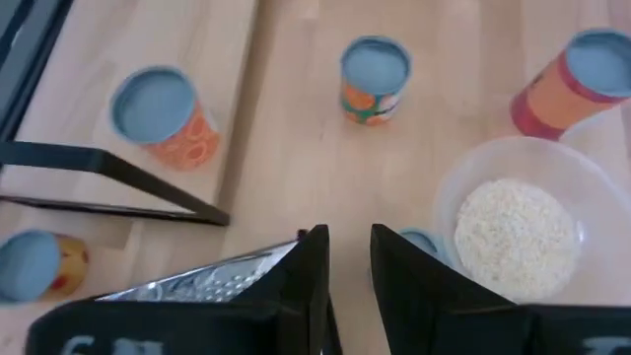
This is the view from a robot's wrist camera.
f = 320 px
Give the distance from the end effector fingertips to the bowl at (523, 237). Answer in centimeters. Approx. 24.4 centimeters.
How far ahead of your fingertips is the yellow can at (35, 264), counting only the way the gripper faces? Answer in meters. Approx. 0.133 meters.
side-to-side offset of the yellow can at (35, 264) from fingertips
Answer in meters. 0.254 meters to the left.
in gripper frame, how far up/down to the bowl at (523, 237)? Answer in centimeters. 8.7 centimeters down.
